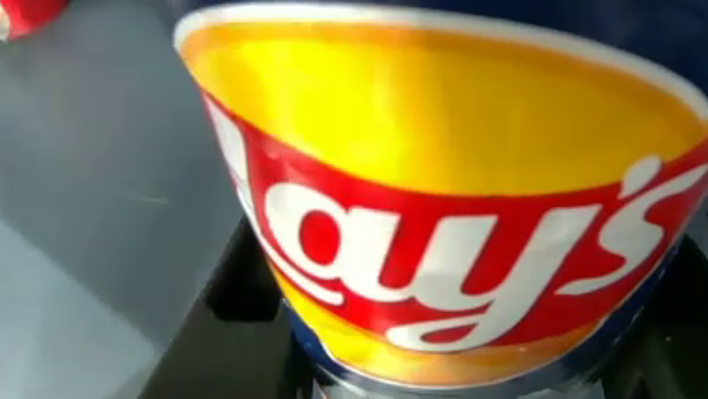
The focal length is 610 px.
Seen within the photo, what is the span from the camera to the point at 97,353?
31.3 cm

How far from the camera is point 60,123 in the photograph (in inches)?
15.13

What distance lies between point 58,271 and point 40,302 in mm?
18

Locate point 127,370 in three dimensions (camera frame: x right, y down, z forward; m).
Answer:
(-0.106, 0.080, 0.303)

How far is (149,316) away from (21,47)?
0.224m

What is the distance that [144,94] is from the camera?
0.384 meters

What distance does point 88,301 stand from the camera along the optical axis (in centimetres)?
33.0

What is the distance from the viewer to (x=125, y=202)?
13.86 inches

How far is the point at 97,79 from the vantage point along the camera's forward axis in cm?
39.5

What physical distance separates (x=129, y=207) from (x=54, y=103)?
98 millimetres

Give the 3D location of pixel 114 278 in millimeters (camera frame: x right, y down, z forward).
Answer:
(-124, 41, 332)

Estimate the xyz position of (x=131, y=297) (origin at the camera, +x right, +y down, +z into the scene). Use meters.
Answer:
(-0.112, 0.049, 0.324)

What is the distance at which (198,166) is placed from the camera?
350 mm

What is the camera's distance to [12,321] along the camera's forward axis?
335 millimetres

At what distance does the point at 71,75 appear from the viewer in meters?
0.399
